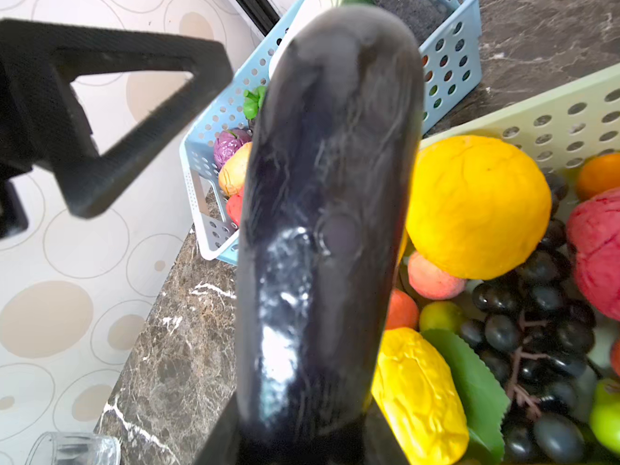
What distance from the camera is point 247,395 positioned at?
62mm

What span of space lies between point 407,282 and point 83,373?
50.9 centimetres

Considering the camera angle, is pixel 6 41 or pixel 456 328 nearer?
pixel 6 41

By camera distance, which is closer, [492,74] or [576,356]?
[576,356]

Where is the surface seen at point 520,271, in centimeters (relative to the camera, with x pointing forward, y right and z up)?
(17.3, 11.4, -2.0)

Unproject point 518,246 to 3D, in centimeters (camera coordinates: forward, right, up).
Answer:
(15.0, 9.8, -0.6)

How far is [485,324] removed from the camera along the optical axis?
18.0 cm

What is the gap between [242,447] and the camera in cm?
6.9

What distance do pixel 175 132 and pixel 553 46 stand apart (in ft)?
0.995

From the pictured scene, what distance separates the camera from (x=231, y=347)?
1.119ft

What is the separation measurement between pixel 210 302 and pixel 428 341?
0.275 meters

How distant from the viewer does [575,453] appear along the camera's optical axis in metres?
0.142

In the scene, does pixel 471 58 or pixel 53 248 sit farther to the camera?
pixel 53 248

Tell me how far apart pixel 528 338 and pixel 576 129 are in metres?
0.113

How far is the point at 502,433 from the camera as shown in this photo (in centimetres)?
16.5

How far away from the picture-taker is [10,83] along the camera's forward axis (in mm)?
103

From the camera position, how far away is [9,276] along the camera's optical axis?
381mm
